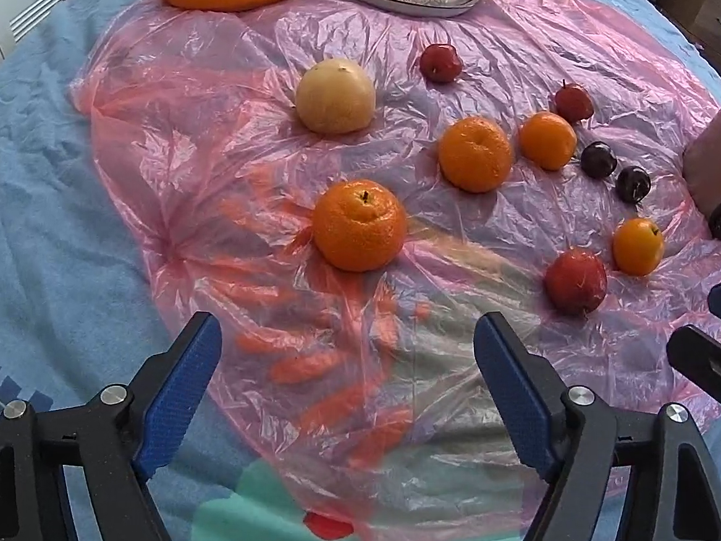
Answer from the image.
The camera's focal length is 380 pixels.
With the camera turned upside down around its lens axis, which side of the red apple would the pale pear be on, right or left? right
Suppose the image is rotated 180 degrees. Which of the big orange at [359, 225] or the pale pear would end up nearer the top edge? the big orange
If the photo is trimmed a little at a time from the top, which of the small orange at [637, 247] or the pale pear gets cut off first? the pale pear
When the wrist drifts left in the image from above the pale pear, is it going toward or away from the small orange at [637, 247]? away from
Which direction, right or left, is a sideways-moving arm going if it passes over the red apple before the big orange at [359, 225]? left
